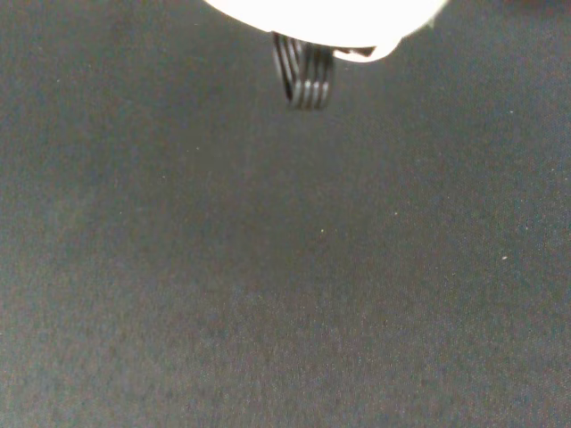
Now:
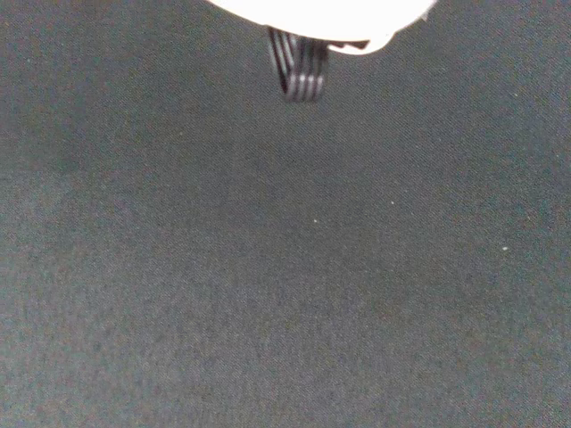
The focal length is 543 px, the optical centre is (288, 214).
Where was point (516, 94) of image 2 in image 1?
[511, 112]
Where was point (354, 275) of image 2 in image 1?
[359, 284]
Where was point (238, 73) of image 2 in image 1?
[252, 93]
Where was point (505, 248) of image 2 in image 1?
[504, 257]
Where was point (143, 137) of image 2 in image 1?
[161, 152]
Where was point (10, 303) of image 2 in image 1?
[31, 309]
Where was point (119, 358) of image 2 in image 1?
[133, 362]
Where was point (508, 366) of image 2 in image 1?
[509, 374]
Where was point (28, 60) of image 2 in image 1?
[58, 81]
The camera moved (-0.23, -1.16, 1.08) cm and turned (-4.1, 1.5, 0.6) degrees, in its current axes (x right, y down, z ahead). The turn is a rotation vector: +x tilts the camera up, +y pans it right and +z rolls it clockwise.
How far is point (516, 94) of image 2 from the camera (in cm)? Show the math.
Match in image 1: (511, 112)
Lens distortion: small
With the camera's turn undone = (511, 112) rotated by (4.1, -1.5, -0.6) degrees = (497, 70)
Shift in y = 70 - 94 = -24 px
Pixels from centre = 70 - 214 = -144 px
Depth = (focal length · move down - pixels from centre · move ahead) / shift = (543 · (-1.16) - (-144) · 1.08) / (-24) = (-629.88 - (-155.52)) / (-24) = -474.36 / (-24) = 19.8 cm
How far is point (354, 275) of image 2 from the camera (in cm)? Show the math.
Match in image 1: (359, 284)
Lens distortion: small
With the camera's turn undone = (359, 284) rotated by (4.1, -1.5, -0.6) degrees = (345, 244)
Shift in y = 244 - 275 = -31 px
Pixels from centre = 244 - 214 = 30 px
Depth = (focal length · move down - pixels from centre · move ahead) / shift = (543 · (-1.16) - 30 · 1.08) / (-31) = (-629.88 - 32.4) / (-31) = -662.28 / (-31) = 21.4 cm
